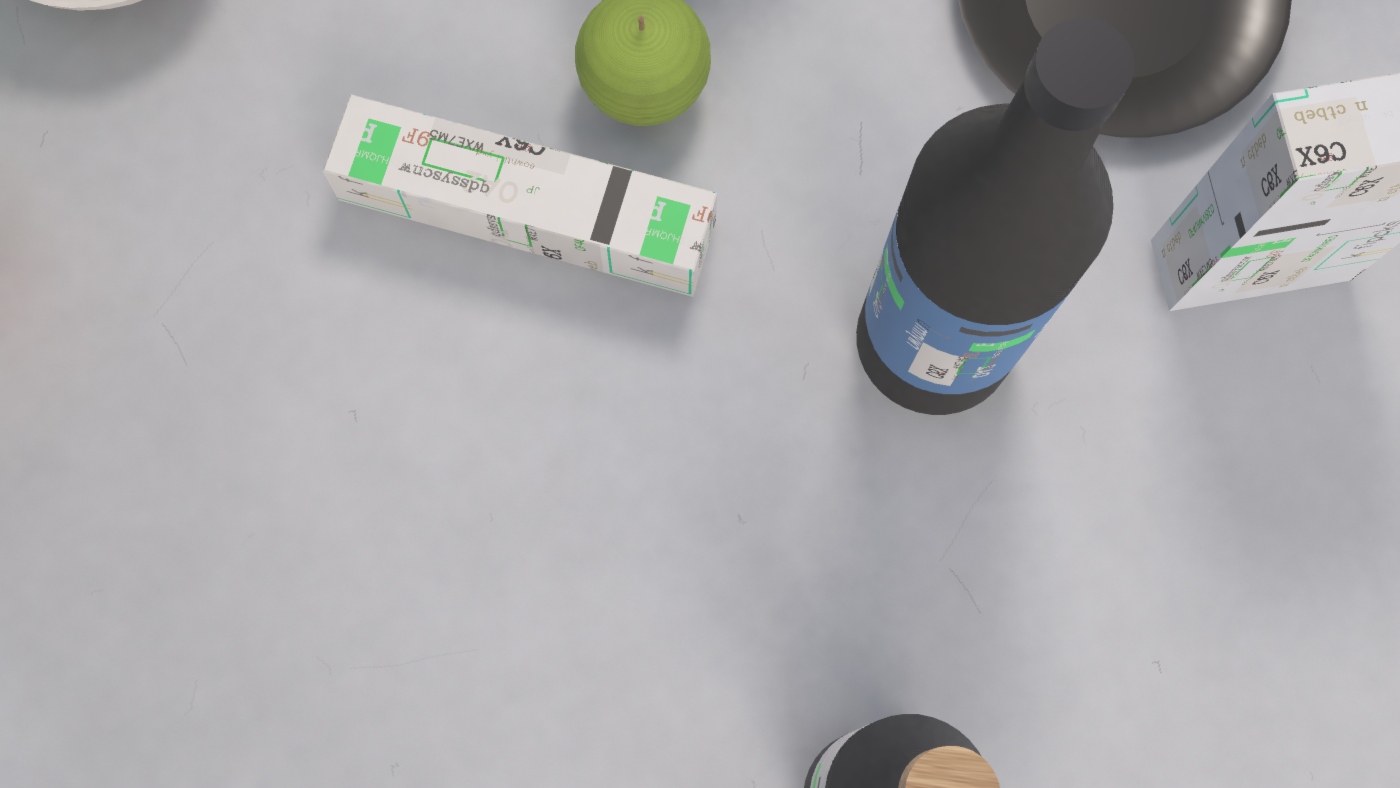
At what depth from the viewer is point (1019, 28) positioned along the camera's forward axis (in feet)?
2.694

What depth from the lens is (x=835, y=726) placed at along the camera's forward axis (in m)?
0.745

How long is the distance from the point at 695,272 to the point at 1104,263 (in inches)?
7.93

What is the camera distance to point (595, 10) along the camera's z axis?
2.548 feet

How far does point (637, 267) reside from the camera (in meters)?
0.773

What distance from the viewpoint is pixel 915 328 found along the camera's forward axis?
0.676 metres

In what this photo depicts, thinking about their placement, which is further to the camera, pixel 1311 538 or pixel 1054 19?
pixel 1054 19

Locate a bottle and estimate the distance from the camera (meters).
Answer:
(996, 227), 0.576 meters

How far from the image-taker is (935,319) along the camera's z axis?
651 millimetres

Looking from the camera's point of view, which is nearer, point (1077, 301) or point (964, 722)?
point (964, 722)

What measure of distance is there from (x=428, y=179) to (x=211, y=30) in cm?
15.6

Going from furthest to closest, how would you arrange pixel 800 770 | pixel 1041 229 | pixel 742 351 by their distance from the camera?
1. pixel 742 351
2. pixel 800 770
3. pixel 1041 229

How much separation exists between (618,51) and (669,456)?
0.189 metres

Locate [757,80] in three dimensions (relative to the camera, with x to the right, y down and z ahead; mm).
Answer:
(29, -156, 822)

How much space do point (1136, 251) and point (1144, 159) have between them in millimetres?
48

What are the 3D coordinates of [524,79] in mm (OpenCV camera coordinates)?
(-87, -156, 821)

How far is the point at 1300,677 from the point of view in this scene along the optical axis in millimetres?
753

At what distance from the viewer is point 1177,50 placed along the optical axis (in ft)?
2.704
